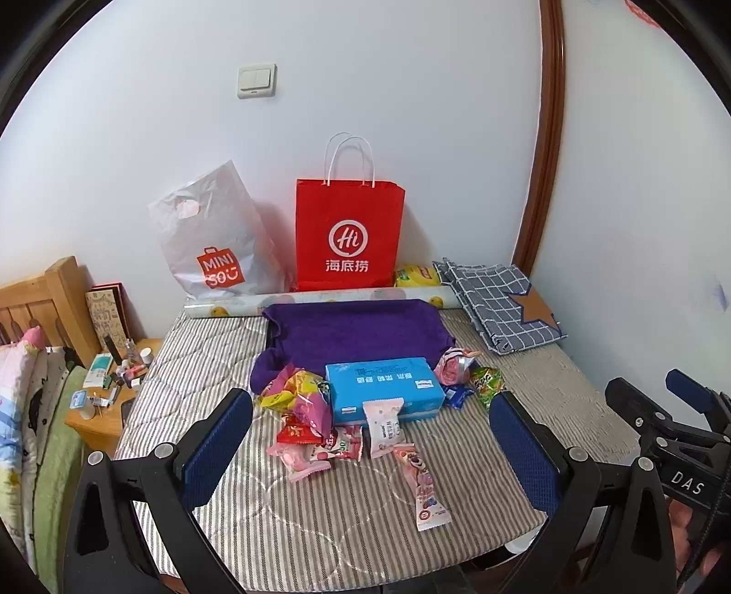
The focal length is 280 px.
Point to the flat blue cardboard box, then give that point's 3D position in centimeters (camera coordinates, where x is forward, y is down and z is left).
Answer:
(382,387), at (36.3, 12.0, -2.2)

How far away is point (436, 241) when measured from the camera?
773mm

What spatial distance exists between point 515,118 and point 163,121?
93.1 cm

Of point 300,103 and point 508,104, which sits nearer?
point 300,103

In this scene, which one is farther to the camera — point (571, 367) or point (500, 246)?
point (500, 246)

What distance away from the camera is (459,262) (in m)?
0.82

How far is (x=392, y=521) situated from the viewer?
24.4cm

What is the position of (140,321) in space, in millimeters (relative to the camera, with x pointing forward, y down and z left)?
(696, 69, 729)

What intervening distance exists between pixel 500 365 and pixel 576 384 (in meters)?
0.19

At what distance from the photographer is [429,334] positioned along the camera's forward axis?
1.818 feet

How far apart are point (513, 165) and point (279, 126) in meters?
0.64

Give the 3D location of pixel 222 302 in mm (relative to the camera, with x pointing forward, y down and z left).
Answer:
(550, 10, 305)

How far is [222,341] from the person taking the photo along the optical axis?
499 millimetres

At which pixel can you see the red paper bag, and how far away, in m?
[350,233], 0.599 m

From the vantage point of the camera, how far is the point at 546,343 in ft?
1.84

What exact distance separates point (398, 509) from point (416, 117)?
76.7 centimetres

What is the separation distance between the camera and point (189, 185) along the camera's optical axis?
401mm

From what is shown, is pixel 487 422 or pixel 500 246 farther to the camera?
pixel 500 246

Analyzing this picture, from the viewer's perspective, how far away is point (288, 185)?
0.62m

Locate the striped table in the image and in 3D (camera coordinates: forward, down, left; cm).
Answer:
[320,526], at (23.2, 25.3, 5.2)
